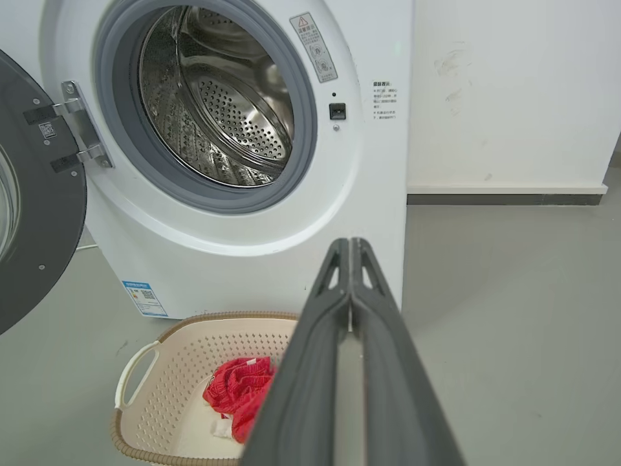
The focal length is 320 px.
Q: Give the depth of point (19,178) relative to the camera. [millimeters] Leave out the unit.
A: 473
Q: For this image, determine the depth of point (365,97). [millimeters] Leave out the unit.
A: 406
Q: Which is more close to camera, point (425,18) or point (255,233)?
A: point (255,233)
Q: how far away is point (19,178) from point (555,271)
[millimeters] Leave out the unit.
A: 1106
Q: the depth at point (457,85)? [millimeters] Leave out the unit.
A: 887
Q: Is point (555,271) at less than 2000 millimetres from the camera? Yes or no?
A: yes
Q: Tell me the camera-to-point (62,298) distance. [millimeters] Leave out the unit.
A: 979
